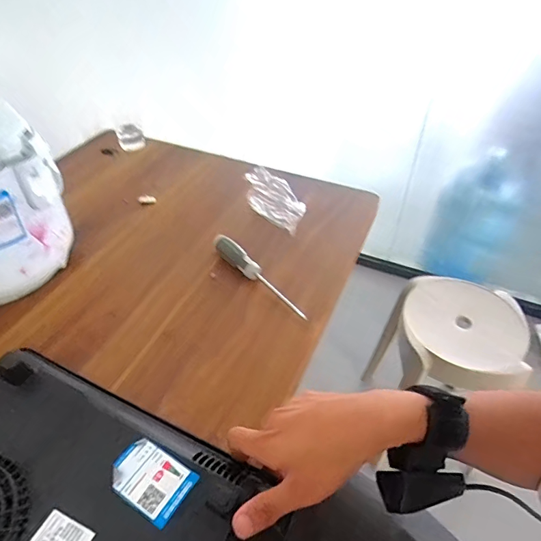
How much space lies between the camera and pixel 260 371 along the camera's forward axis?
1.559ft

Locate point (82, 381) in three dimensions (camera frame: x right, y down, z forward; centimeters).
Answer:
(-19.8, 11.7, 44.5)

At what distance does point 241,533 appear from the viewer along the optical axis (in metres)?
0.300

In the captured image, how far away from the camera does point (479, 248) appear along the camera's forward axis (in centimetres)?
142.9

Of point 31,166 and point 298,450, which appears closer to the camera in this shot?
point 298,450

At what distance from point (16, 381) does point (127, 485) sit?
0.169m

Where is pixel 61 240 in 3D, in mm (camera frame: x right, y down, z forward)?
(-278, -40, 561)

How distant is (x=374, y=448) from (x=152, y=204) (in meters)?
0.556

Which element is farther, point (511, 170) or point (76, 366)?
point (511, 170)

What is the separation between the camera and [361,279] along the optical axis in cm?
129.5

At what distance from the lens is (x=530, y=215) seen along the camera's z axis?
124.5cm

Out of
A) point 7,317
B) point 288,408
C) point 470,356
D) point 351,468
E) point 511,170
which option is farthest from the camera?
point 511,170

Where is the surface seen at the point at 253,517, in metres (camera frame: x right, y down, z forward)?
(-0.012, 0.178, 0.305)

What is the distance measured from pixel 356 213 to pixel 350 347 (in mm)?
735

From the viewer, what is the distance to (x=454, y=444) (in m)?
0.325

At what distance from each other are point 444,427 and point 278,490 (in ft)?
0.441

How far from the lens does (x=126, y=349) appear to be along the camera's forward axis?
514mm

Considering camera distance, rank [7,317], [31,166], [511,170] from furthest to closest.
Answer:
1. [511,170]
2. [7,317]
3. [31,166]

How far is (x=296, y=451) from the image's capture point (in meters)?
0.315

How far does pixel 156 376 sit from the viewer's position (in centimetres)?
48.9

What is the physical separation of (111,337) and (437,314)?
670mm

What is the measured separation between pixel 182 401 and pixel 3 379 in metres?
0.176

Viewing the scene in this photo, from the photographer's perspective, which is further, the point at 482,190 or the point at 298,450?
the point at 482,190
